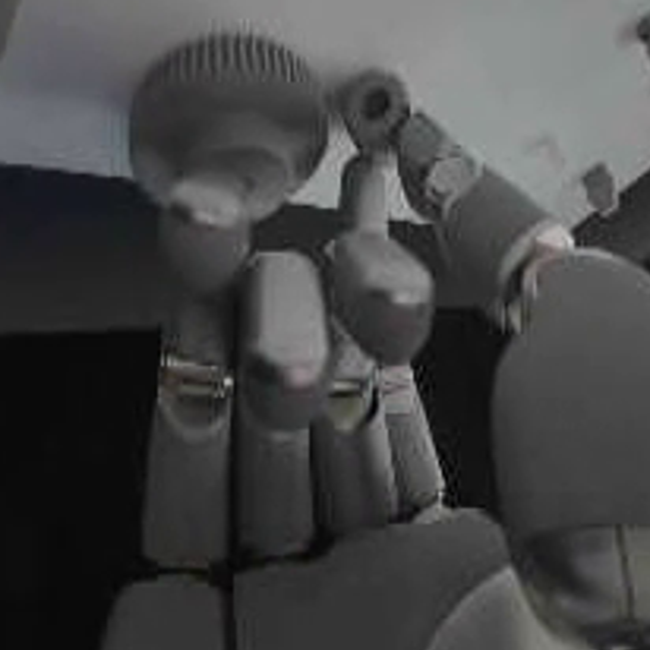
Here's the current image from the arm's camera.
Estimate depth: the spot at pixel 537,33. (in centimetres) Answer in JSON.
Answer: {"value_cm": 11.8}
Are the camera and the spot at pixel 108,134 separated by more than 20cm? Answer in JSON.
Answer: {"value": false}
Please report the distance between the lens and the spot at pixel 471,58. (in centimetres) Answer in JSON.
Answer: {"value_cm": 12.6}
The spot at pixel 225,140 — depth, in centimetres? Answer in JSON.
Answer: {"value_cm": 10.9}
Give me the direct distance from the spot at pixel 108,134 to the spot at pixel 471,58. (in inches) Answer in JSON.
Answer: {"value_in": 4.7}
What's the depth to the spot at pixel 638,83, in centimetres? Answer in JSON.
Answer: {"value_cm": 15.0}
